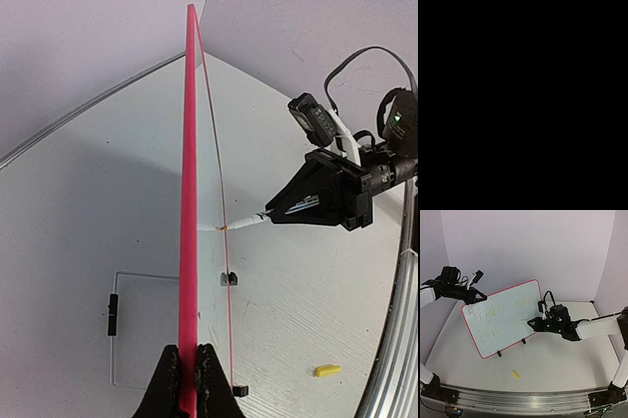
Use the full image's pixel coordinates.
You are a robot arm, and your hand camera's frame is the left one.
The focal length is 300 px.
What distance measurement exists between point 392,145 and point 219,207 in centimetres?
28.4

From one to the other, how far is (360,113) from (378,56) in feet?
0.54

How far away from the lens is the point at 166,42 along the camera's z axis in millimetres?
693

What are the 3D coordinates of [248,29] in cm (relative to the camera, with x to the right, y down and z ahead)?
(11.7, -50.1, 72.2)

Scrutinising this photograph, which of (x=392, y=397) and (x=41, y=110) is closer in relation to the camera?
(x=392, y=397)

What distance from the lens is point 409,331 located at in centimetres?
43.4

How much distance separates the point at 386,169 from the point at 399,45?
485 mm

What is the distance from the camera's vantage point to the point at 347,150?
287 millimetres

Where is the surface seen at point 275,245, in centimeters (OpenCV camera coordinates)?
(11.0, 5.9, 47.8)

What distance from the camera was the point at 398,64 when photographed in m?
0.56

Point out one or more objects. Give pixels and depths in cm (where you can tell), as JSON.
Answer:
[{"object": "marker", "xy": [247, 222]}, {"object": "board", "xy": [189, 201], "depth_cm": 10.9}]

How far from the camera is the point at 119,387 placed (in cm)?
30.6

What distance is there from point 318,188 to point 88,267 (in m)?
0.31

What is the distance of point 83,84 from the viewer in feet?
1.75

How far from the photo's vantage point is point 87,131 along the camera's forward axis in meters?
0.51

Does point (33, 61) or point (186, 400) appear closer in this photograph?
point (186, 400)

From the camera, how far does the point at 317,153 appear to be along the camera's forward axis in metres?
0.33

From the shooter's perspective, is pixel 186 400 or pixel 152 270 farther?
pixel 152 270
